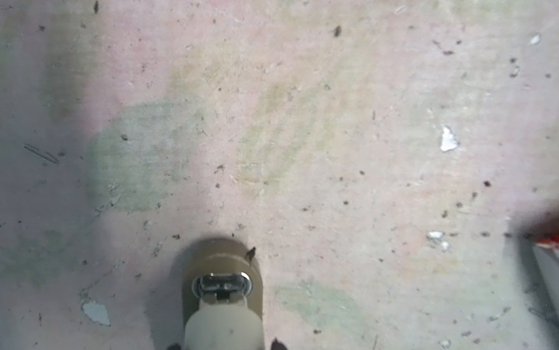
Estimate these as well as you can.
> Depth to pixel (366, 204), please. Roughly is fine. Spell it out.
one hundred twenty-one millimetres
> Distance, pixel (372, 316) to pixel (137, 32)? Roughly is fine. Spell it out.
one hundred twenty millimetres
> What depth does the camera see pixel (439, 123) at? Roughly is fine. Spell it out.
one hundred twelve millimetres
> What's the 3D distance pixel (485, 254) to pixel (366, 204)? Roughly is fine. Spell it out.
forty-two millimetres
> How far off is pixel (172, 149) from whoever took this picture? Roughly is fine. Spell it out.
one hundred twelve millimetres
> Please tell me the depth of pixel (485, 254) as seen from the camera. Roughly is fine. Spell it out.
one hundred twenty-nine millimetres
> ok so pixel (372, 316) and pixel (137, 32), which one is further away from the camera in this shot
pixel (372, 316)
